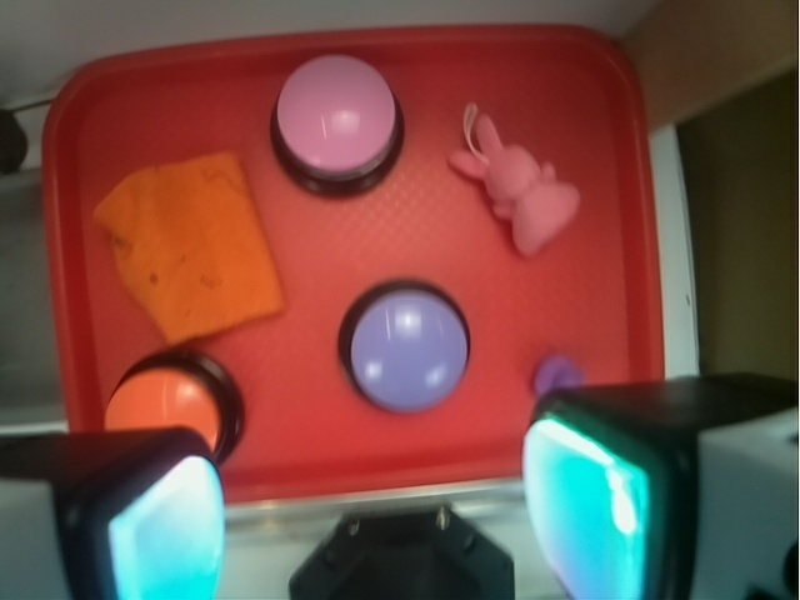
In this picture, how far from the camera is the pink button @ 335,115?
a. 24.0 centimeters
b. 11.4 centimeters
a
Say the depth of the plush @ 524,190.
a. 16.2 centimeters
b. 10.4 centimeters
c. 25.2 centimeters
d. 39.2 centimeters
c
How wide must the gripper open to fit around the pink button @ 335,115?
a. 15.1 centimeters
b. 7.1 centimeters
b
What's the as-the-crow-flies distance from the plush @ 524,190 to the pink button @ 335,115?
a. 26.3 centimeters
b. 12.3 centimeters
b
